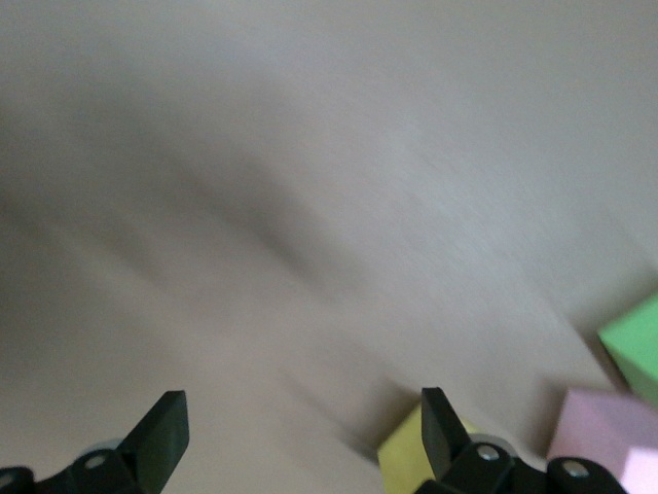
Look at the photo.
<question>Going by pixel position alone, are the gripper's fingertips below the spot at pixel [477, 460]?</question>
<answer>No.</answer>
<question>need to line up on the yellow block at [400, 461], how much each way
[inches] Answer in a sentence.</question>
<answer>To center the yellow block at [400, 461] on the tool axis, the gripper moves 2.2 inches to the right and 3.6 inches down.</answer>
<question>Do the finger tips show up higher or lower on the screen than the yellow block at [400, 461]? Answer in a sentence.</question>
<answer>The finger tips are higher in the camera image.</answer>
